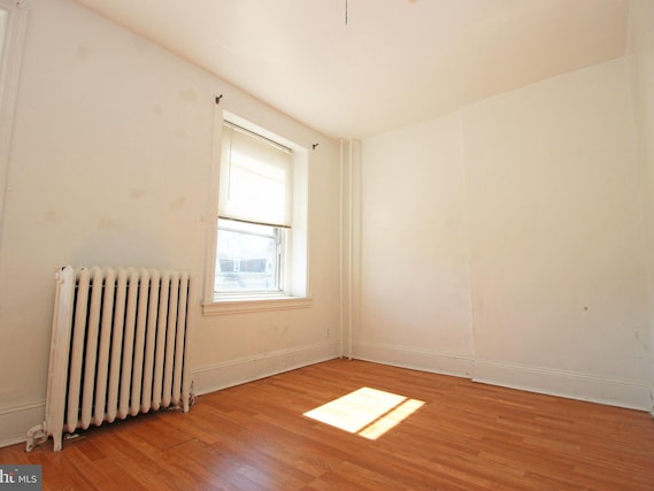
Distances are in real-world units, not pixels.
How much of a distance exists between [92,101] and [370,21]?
1895 millimetres

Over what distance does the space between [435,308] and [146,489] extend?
2830 millimetres

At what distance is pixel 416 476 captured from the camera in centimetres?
155

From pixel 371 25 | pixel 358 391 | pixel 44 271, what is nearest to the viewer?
pixel 44 271

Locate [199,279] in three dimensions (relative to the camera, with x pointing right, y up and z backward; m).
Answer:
(-1.02, -0.28, -2.78)

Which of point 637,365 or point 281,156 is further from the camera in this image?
point 281,156

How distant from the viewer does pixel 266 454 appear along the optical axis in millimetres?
1756

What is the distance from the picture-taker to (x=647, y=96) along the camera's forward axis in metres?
1.99

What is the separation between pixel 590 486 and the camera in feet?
4.85

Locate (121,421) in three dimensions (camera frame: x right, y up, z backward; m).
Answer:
(-1.27, -1.09, -2.15)

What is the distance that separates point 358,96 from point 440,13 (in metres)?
1.12

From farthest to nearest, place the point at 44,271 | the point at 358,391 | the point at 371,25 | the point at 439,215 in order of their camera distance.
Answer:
the point at 439,215 > the point at 358,391 > the point at 371,25 > the point at 44,271

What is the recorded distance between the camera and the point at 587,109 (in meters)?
2.82

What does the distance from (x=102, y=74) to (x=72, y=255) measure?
1208 mm

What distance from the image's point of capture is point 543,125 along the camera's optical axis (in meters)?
3.02

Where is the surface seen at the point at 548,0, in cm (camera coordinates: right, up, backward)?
(139, 153, -216)

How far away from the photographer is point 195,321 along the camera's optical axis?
2734mm

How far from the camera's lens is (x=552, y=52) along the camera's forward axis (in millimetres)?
2639

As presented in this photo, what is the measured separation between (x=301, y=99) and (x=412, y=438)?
9.70ft

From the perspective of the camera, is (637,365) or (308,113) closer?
(637,365)

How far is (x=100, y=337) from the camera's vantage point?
2.02 m

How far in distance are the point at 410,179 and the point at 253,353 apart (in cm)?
246
